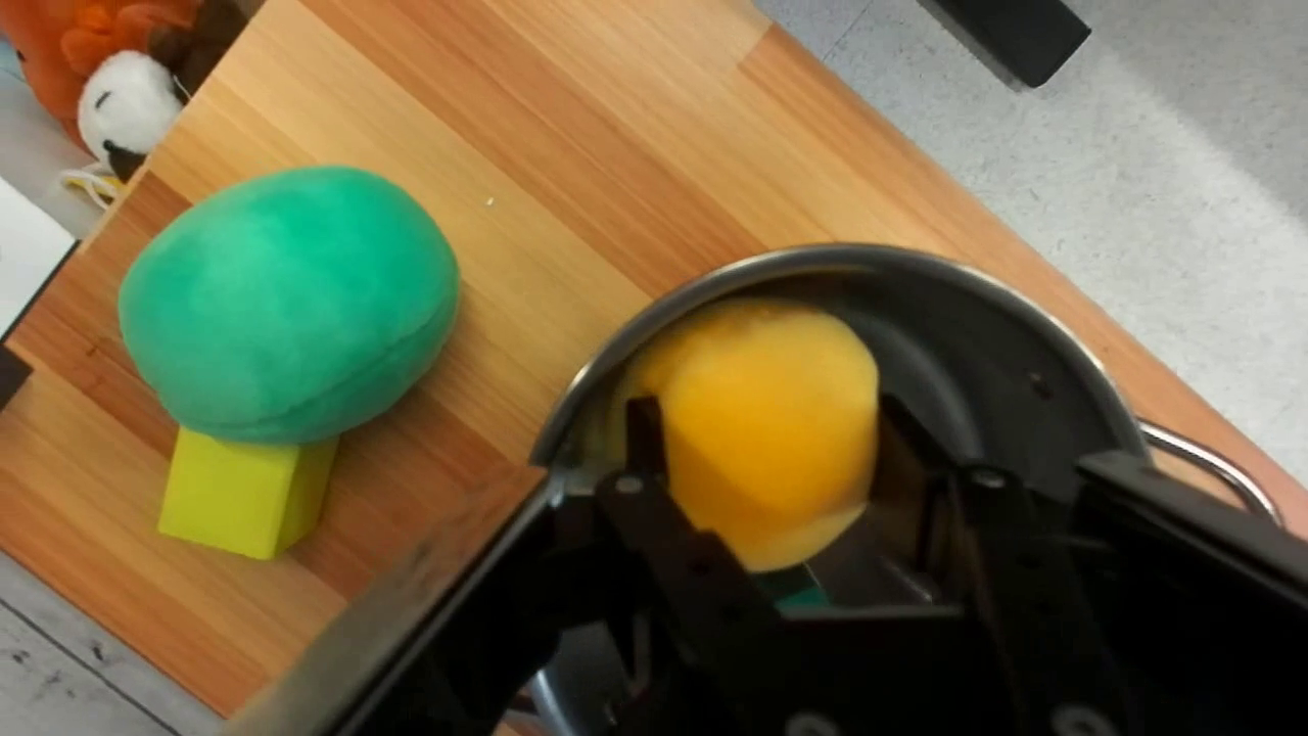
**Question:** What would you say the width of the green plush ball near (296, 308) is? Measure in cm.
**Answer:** 6.8cm

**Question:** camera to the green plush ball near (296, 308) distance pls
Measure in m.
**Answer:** 0.149m

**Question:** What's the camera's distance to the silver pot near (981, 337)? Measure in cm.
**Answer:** 18.6cm

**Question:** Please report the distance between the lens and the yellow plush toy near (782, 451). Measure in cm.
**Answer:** 15.5cm

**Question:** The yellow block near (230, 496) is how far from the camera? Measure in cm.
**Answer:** 18.1cm

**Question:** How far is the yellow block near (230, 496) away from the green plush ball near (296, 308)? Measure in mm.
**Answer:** 62mm

